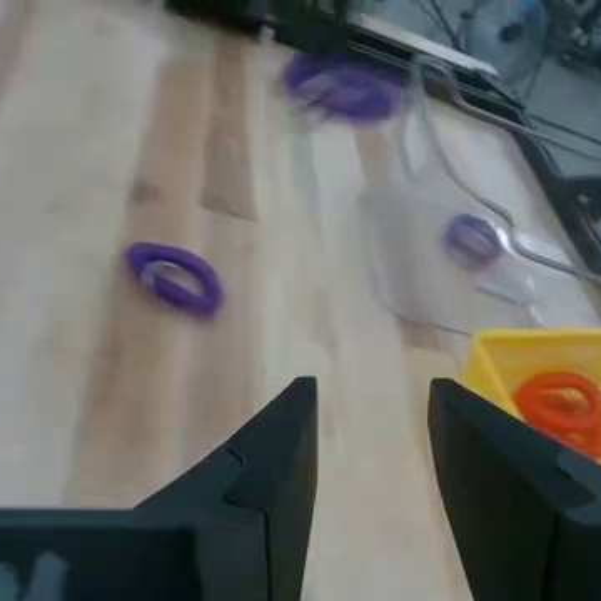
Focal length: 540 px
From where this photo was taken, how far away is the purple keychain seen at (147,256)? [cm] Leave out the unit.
30
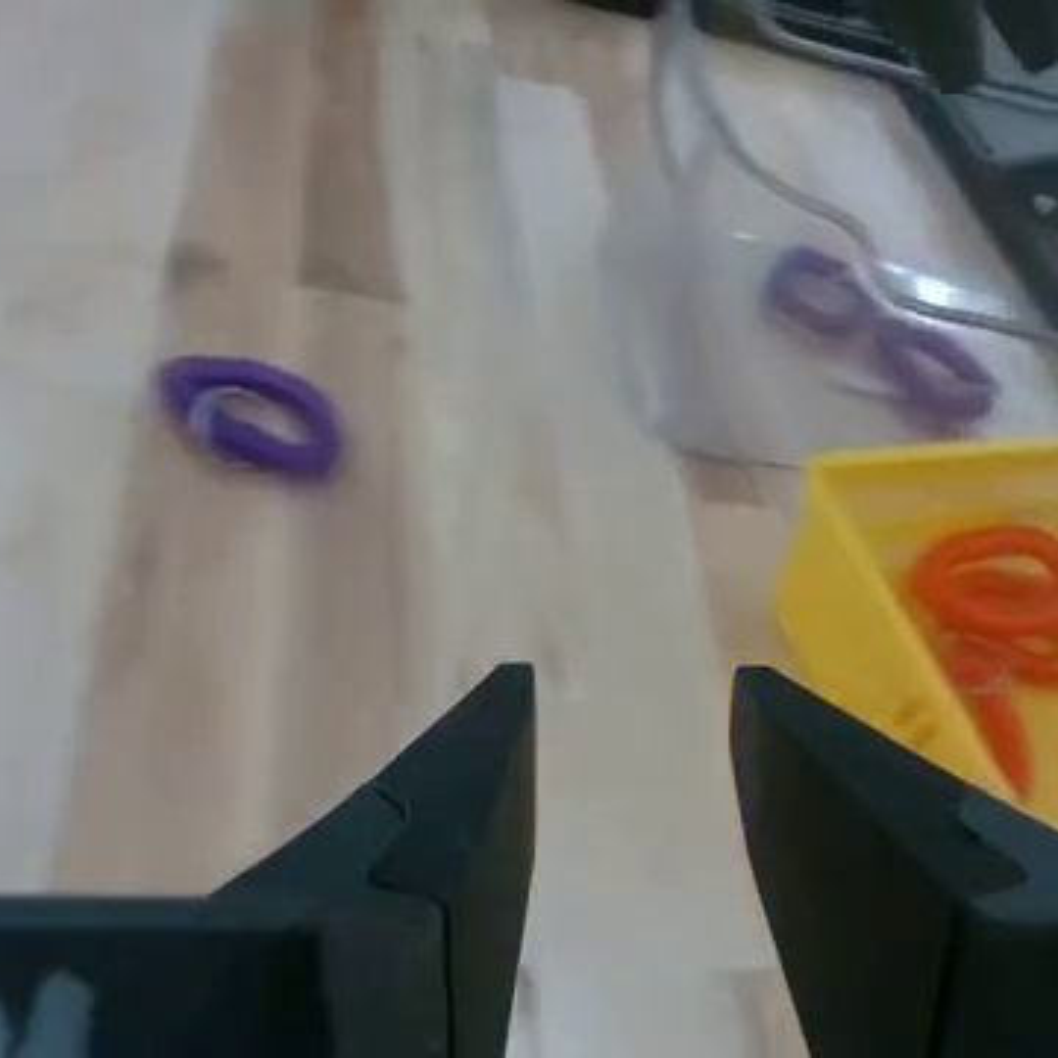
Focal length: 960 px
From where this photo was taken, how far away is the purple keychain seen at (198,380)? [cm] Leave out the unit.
29
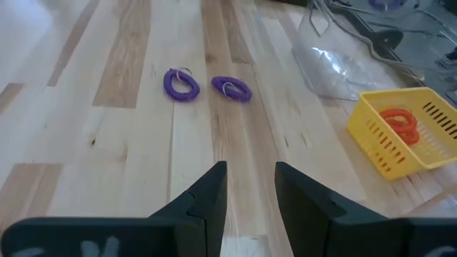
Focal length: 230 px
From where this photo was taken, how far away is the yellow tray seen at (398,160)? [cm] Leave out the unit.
26
